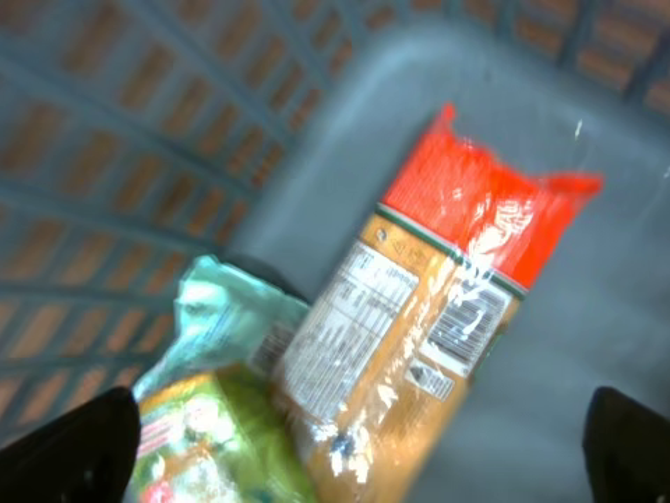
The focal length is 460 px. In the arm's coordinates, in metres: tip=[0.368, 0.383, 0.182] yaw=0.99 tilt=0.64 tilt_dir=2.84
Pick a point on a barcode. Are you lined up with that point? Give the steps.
Barcode: at (471, 316)
Where the gripper would land if lowered vertically: (403, 365)
Offset right in the picture ≈ 0.032 m
Offset up in the picture ≈ 0.022 m
Picture right, in the arm's axes = (cos(yaw), sin(yaw)) = (cos(0.99), sin(0.99)) = (0.549, 0.836)
Picture up, in the arm's axes = (-sin(yaw), cos(yaw)) = (-0.836, 0.549)
Move = offset right × picture right + offset up × picture up = 0.032 × (0.549, 0.836) + 0.022 × (-0.836, 0.549) = (-0.001, 0.039) m
Goal = tip + move = (0.368, 0.383) + (-0.001, 0.039) = (0.367, 0.422) m
Length of the move = √((-0.001)² + 0.039²) = 0.039 m
Lined up (within 0.02 m)? 0.039 ≥ 0.02, so no
